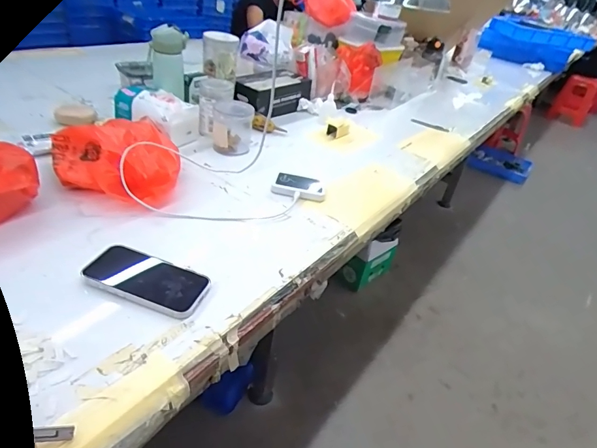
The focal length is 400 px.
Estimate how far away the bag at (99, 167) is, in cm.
67.6
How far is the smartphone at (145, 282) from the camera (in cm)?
51.1
